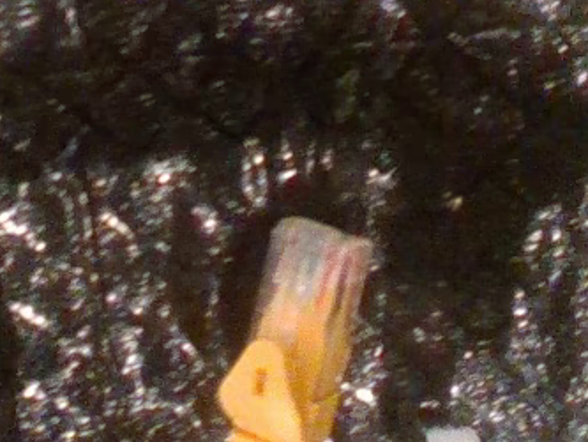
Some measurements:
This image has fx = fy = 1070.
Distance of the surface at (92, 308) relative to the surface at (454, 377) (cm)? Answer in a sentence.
As the crow flies, the surface at (454, 377) to the surface at (92, 308) is 5.0 cm.
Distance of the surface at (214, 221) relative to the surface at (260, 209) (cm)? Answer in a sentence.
As the crow flies, the surface at (260, 209) to the surface at (214, 221) is 0.6 cm.
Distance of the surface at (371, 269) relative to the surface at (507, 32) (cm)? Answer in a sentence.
As the crow flies, the surface at (507, 32) to the surface at (371, 269) is 3.4 cm.
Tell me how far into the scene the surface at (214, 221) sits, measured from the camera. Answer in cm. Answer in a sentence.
Along the camera's viewing axis, the surface at (214, 221) is 13.6 cm out.
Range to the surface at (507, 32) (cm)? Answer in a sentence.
Looking through the camera, the surface at (507, 32) is about 13.1 cm away.
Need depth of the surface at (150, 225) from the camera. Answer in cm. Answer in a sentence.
The camera sees the surface at (150, 225) at a depth of 13.6 cm.
